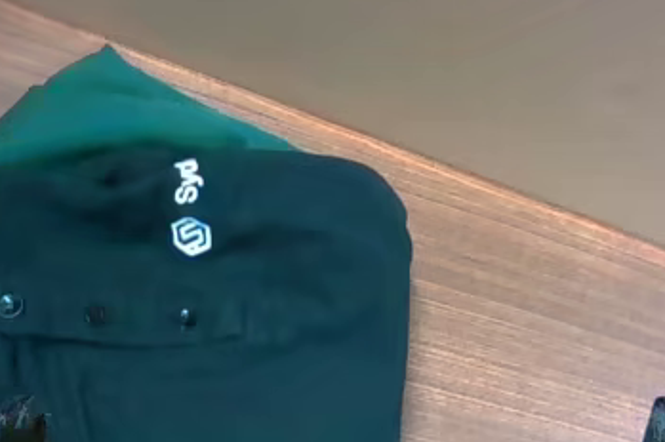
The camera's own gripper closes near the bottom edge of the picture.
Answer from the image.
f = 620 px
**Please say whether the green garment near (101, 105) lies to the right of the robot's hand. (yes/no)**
no

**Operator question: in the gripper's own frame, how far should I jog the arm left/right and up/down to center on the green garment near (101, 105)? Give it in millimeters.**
156 to the left, 41 down

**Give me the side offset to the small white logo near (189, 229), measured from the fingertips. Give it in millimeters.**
86 to the left

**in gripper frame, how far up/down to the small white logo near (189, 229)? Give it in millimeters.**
86 down

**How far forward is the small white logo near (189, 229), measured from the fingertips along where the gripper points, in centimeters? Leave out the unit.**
22.6

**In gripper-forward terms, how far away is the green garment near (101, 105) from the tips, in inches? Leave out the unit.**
12.1

